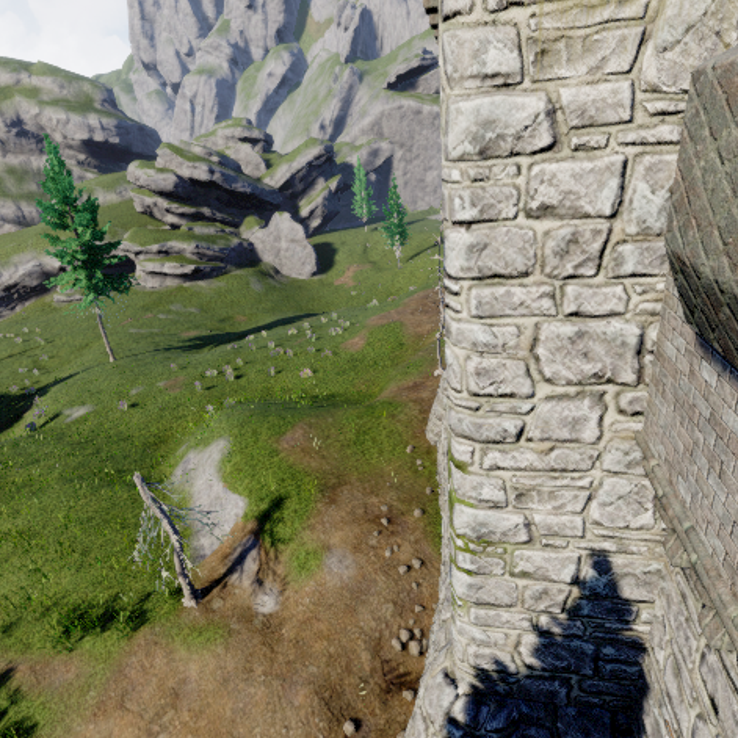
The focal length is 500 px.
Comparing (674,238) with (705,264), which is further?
(674,238)

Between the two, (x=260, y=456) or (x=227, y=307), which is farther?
(x=227, y=307)

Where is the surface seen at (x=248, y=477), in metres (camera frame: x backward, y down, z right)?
(-17.45, 3.73, -4.23)

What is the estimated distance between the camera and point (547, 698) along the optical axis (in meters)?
8.22

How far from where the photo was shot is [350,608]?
13330mm

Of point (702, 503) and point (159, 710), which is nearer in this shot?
point (702, 503)

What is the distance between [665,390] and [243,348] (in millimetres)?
32655

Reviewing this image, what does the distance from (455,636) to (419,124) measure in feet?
272

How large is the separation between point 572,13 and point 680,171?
195 cm

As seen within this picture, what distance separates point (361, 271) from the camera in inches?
2573

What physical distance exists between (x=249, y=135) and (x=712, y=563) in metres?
81.5

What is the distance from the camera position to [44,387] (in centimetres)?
3599

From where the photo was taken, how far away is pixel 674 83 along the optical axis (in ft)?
14.5

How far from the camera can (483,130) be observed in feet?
15.8

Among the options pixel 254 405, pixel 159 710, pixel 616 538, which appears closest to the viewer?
pixel 616 538

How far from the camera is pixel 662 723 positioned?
680 centimetres

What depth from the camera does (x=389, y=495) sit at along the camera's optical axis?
16223 millimetres

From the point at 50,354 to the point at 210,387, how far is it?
73.9ft

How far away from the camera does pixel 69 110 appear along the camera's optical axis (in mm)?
70944

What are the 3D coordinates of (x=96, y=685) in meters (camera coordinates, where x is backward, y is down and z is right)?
(-13.06, 8.18, -7.09)

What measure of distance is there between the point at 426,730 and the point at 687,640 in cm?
476

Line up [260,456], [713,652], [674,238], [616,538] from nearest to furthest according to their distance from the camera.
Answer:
[674,238], [713,652], [616,538], [260,456]

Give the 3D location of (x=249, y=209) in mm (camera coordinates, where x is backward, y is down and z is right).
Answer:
(-69022, -22482, -16799)
